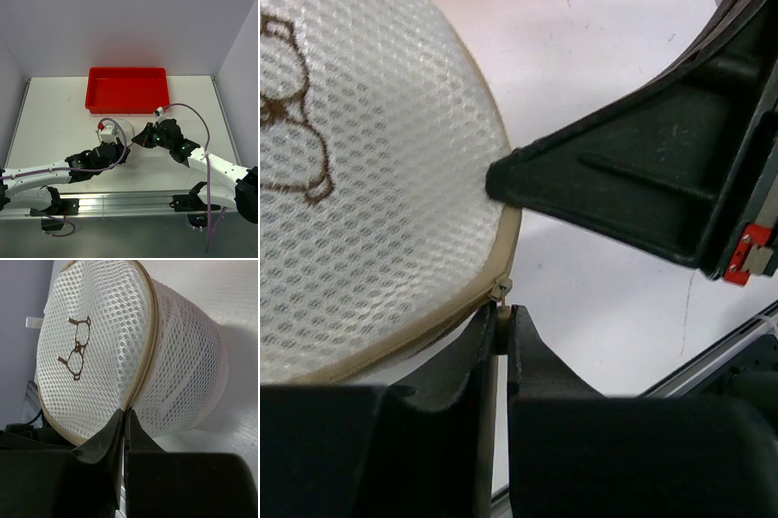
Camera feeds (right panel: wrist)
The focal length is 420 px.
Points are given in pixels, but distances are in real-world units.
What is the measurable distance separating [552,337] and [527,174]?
0.208 meters

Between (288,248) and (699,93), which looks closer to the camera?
(288,248)

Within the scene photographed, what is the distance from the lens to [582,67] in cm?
40.4

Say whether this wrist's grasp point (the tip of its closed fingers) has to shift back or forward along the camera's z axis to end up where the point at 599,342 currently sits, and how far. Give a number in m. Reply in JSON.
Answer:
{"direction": "forward", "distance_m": 0.210}

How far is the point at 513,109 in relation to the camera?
35.5cm

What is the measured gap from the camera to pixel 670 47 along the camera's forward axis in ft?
1.591

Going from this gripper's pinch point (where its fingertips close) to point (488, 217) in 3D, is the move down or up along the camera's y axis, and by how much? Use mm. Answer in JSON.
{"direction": "up", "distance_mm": 34}

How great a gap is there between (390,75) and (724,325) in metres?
0.427

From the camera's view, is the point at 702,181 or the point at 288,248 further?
the point at 702,181

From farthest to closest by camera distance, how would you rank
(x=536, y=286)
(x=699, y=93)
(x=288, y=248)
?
(x=536, y=286), (x=699, y=93), (x=288, y=248)

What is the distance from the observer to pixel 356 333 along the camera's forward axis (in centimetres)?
12.3

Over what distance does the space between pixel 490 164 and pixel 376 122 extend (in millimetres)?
42

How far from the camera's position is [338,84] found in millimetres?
129

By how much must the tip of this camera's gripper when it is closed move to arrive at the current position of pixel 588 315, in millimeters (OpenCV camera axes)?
(64, 29, 209)

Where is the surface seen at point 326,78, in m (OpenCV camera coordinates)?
(-0.058, -0.055, 0.127)

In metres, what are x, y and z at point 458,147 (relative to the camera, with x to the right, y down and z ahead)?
(-0.022, -0.040, 0.153)

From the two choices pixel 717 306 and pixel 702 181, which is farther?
pixel 717 306

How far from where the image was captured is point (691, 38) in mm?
509

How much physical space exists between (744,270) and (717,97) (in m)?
0.056

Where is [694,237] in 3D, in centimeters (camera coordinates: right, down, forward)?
(5.9, -0.7, 14.2)

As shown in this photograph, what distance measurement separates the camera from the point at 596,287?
0.367 metres

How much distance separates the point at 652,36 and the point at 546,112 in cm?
20.0

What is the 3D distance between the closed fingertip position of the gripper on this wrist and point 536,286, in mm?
189

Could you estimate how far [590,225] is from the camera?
0.502 ft

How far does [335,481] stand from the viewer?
3.0 centimetres

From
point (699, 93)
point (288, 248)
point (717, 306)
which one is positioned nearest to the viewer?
point (288, 248)

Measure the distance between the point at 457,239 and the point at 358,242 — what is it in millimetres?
33
